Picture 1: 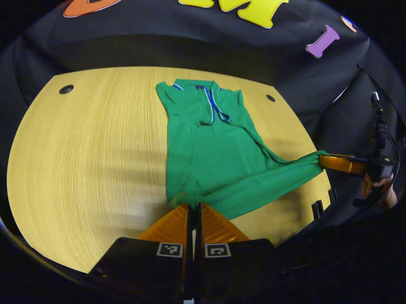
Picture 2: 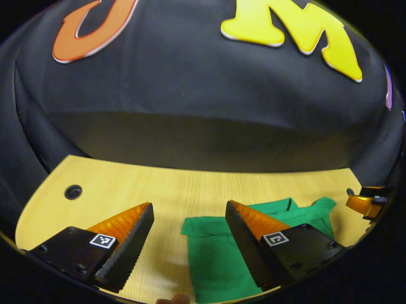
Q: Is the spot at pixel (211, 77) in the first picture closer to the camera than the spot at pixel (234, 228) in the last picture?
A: no
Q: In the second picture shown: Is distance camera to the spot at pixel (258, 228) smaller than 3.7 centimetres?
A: no
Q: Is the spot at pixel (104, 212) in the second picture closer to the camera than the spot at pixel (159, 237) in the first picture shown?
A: no
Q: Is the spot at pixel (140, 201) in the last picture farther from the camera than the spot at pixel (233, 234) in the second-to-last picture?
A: yes
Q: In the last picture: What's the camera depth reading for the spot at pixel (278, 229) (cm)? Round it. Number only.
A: 8
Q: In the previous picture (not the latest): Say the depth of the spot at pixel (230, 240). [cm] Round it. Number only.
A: 8
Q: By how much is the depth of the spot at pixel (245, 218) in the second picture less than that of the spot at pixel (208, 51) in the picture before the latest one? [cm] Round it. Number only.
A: 28
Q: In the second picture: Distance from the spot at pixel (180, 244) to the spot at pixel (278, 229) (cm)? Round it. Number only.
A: 23
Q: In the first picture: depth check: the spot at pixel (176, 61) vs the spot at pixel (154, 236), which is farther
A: spot at pixel (176, 61)
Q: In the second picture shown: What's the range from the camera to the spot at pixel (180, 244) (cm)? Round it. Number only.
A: 22
